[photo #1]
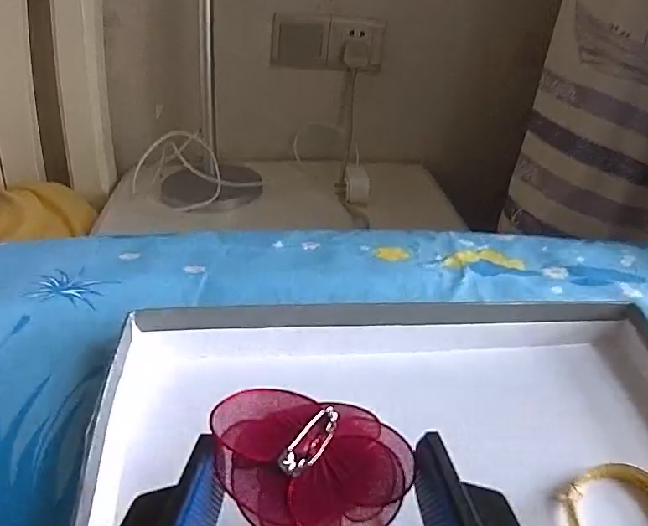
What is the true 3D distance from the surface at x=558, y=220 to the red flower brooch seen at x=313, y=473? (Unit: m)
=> about 0.589m
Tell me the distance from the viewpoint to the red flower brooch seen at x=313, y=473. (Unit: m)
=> about 0.109m
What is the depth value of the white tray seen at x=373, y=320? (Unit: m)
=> about 0.265m
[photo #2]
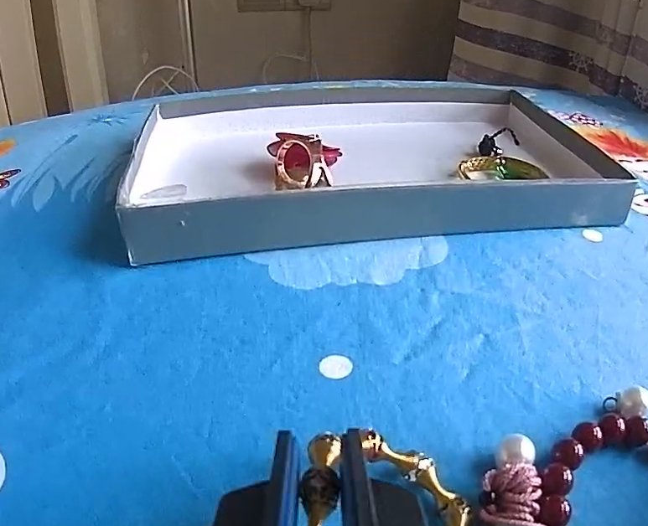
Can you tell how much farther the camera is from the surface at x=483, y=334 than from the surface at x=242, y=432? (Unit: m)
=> about 0.041m
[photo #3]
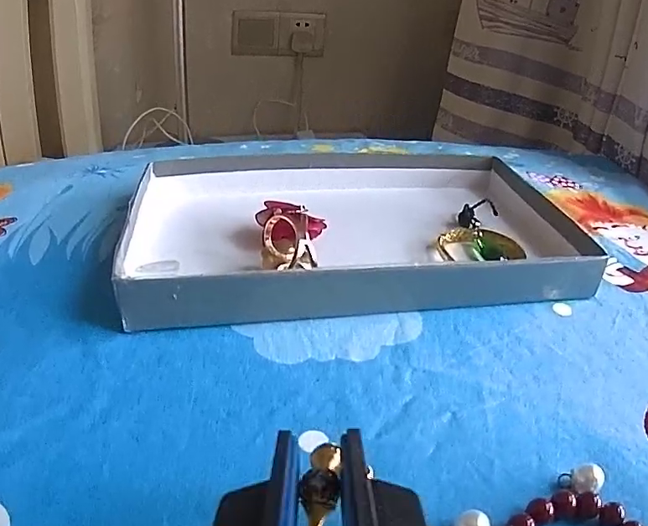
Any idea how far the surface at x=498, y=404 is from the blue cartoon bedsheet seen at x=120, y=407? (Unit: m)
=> about 0.177m
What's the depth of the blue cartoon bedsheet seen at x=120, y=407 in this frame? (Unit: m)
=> about 0.215m
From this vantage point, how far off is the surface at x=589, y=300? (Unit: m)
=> about 0.312m
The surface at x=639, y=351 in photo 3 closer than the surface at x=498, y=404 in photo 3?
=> no
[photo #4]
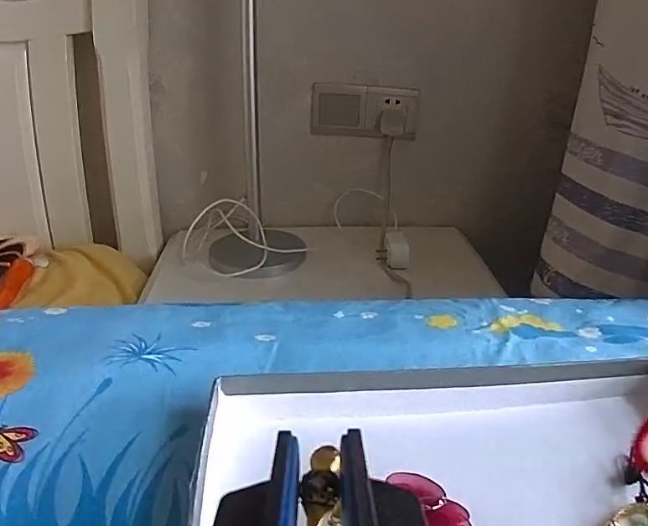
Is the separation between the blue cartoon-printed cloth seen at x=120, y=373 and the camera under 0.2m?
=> no
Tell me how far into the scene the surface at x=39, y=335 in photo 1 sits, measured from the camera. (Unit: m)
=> about 0.259m
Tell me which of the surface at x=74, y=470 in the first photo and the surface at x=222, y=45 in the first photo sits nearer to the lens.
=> the surface at x=74, y=470 in the first photo
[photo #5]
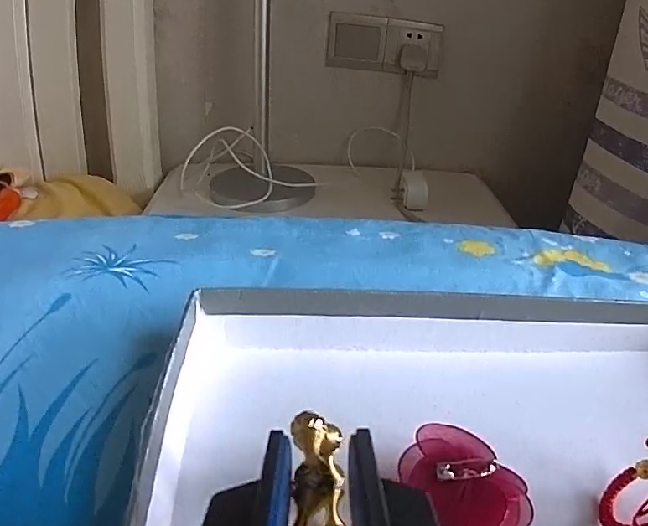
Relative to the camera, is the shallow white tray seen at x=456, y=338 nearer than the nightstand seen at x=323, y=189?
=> yes
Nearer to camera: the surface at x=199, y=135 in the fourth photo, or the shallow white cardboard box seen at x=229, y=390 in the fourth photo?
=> the shallow white cardboard box seen at x=229, y=390 in the fourth photo
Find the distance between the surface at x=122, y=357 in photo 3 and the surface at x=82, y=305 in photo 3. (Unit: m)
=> about 0.056m
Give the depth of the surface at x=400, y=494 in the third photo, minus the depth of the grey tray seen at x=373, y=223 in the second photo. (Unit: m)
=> -0.163m
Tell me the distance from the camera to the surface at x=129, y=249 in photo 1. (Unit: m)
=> about 0.335m
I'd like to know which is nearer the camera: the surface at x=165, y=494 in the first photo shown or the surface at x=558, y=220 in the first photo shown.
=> the surface at x=165, y=494 in the first photo shown
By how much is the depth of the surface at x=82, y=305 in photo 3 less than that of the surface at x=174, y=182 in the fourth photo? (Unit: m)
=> 0.589m
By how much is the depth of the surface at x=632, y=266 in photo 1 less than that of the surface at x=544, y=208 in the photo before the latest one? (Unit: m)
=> 0.551m
